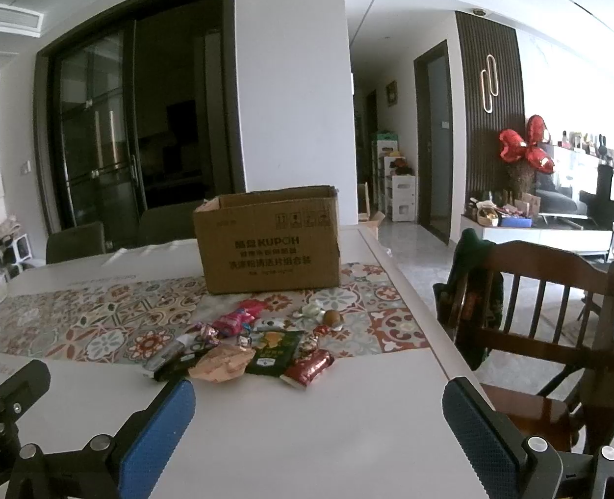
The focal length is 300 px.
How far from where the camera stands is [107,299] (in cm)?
54.2

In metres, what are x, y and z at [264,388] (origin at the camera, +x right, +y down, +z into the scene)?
(-0.046, 0.144, 0.291)

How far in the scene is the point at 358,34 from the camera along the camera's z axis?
2904mm

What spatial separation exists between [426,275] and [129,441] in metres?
2.34

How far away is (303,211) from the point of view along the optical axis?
45.1cm

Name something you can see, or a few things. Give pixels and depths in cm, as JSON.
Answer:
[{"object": "red packet", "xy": [310, 368], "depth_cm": 29.4}]

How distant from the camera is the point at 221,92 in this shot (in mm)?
1511

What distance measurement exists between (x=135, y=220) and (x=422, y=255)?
7.600 ft

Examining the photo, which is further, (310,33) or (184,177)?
(184,177)

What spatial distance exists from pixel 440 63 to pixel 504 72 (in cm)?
81.9

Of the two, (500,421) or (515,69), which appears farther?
(515,69)

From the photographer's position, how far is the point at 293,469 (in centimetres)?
19.5

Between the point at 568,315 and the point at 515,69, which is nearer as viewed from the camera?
the point at 568,315

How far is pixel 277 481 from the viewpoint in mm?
185

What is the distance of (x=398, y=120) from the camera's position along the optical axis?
12.758 feet

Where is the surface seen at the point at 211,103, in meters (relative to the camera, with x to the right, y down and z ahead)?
(-0.561, -0.875, 1.580)

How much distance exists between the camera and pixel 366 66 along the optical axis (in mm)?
3914

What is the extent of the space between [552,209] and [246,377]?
3192 mm
